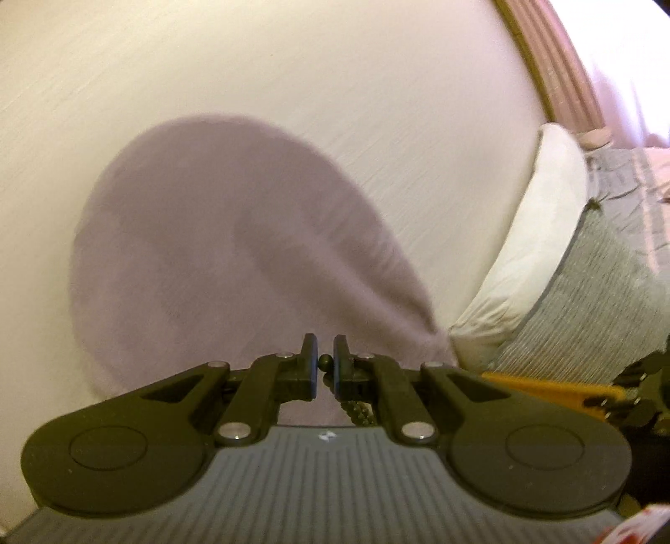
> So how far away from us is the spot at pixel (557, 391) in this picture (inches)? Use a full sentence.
From the lens, the spot at pixel (557, 391) is about 15 inches away.
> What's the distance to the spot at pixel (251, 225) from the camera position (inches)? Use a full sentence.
The distance from the camera to the spot at pixel (251, 225) is 13 inches.
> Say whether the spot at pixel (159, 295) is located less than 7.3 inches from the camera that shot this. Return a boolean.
false
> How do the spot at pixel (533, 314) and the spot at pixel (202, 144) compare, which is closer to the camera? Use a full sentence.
Between the spot at pixel (533, 314) and the spot at pixel (202, 144), the one closer to the camera is the spot at pixel (202, 144).
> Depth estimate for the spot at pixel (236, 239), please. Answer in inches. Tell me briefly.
The depth of the spot at pixel (236, 239) is 13 inches.
